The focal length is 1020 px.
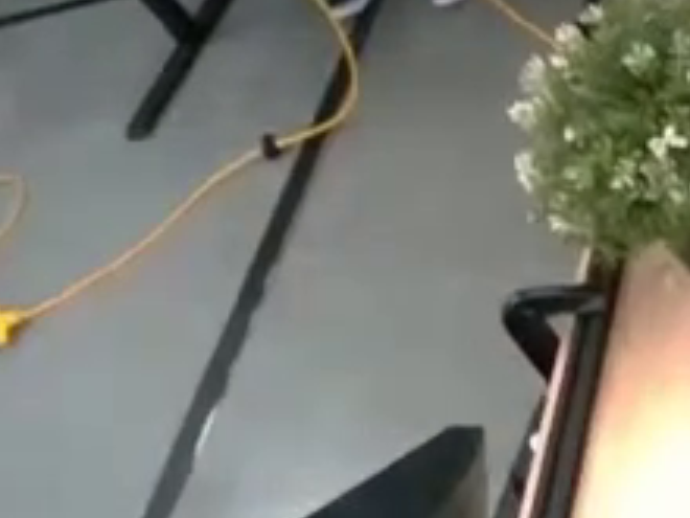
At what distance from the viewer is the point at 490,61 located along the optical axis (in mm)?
2543

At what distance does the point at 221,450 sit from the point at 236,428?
53 millimetres

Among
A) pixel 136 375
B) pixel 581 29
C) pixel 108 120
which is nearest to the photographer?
pixel 581 29

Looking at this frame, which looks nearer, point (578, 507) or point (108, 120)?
point (578, 507)

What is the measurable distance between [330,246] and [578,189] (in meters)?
1.804

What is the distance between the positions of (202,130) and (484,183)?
1.068 m

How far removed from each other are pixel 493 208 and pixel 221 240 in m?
0.760

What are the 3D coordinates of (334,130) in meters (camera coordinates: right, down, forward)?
(-0.014, -0.328, 2.691)

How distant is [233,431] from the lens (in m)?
2.157

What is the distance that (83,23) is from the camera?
12.995 ft

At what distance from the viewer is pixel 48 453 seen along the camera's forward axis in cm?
242.8

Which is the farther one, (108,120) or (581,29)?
(108,120)

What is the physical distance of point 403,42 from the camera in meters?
2.802

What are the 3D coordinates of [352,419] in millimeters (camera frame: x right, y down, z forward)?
(23, 311, 2005)

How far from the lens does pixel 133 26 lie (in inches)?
146.98

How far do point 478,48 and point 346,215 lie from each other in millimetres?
569

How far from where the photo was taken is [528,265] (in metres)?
2.022

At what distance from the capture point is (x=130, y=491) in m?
2.207

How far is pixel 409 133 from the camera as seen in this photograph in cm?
252.4

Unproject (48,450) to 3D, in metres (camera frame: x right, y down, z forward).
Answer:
(-0.637, 0.429, 2.437)

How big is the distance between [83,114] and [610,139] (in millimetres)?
3092

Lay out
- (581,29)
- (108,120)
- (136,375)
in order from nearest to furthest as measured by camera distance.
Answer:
(581,29)
(136,375)
(108,120)
